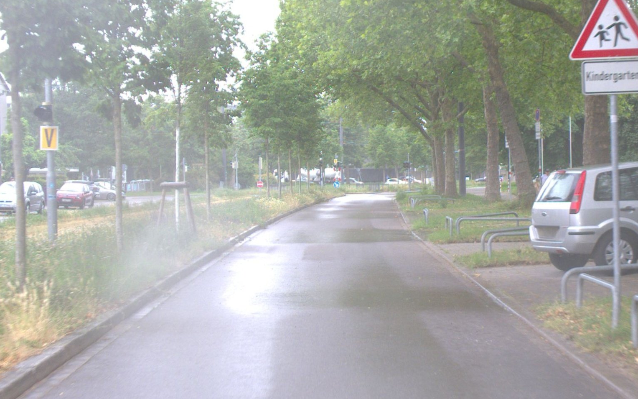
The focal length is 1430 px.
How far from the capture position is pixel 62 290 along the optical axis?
14327mm

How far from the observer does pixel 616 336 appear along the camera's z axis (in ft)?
41.0

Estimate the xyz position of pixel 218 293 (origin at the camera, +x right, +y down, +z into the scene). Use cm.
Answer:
(-127, 118, 1811)

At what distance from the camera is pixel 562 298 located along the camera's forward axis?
1713cm

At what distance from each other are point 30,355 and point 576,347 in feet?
17.0

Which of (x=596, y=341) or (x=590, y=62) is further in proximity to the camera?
(x=590, y=62)

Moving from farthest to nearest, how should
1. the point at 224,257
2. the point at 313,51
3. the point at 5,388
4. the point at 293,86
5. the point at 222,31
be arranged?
the point at 313,51 > the point at 293,86 > the point at 222,31 > the point at 224,257 > the point at 5,388

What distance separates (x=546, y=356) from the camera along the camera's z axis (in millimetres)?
12444

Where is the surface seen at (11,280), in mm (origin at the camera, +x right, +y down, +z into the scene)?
(-3219, 838, 15016)

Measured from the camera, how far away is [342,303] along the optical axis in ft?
55.8

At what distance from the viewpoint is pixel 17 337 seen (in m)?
12.0

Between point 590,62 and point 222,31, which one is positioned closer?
point 590,62

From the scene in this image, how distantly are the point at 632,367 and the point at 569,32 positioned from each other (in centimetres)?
391

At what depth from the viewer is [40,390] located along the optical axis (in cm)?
1025

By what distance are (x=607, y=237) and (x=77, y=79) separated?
25.9ft

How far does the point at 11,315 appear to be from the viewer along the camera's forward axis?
1347 cm

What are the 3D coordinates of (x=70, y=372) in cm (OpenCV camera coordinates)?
(-193, 134, 1115)

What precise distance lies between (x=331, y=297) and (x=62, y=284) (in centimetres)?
430

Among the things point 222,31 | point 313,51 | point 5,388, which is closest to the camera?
point 5,388

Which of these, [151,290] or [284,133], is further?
[284,133]

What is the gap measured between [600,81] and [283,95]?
147 feet

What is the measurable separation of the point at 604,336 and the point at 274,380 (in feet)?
11.7

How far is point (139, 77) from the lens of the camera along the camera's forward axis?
22.3m
